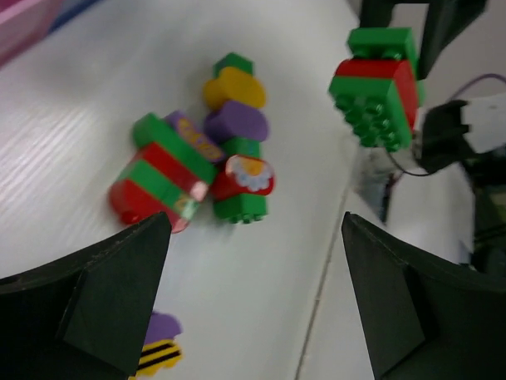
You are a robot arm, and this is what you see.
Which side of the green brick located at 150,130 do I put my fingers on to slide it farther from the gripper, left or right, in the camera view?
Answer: Right.
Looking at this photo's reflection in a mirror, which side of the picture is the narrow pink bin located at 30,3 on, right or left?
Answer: Right.
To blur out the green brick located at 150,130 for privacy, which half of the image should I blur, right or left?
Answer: Left.
